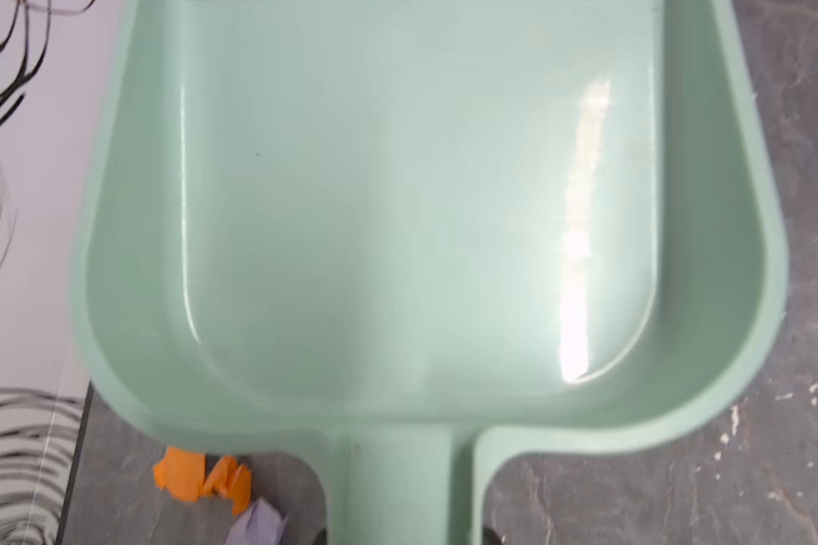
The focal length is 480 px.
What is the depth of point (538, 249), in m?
0.118
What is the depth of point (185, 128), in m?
0.129
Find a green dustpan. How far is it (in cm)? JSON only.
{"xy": [434, 246], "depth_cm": 12.0}
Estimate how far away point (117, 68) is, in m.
0.113
